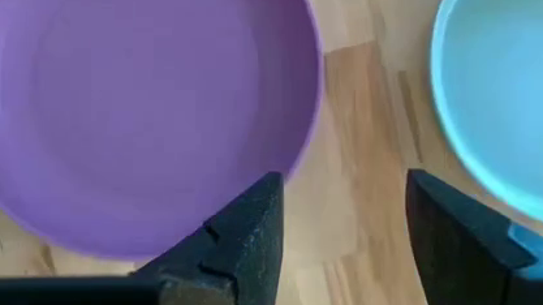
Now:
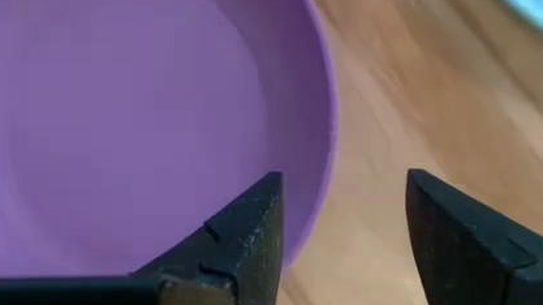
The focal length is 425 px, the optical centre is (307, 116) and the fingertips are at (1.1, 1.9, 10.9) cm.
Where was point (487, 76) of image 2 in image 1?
[408, 162]
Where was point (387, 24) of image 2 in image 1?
[360, 99]
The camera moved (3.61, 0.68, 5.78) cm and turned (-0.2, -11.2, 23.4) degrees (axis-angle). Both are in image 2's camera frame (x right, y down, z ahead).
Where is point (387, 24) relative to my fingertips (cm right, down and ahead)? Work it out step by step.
Match in image 1: (360, 99)
Lens distortion: small
Corrected for the turn = (360, 99) rotated by (0.2, 11.2, -23.4) degrees = (433, 59)
Parallax in x = 433 − 387 = 46 px
Pixels from centre = 433 − 307 = 126 px
Depth = (focal length × move right − pixels from centre × move ahead) / parallax = (425 × 3.61 − 126 × 5.78) / 46 = (1534.25 − 728.28) / 46 = 805.97 / 46 = 17.5 cm
Right of the camera = (x − centre x) × depth / focal length = (387 − 307) × 17.5 / 425 = 3.3 cm
Down from the camera = (y − centre y) × depth / focal length = (24 − 116) × 17.5 / 425 = -3.8 cm
Offset = (right, down, depth) − fingertips = (3.3, -3.8, 17.5) − (1.1, 1.9, 10.9) = (2.2, -5.7, 6.6) cm
Would the fingertips close on that exact spot? no
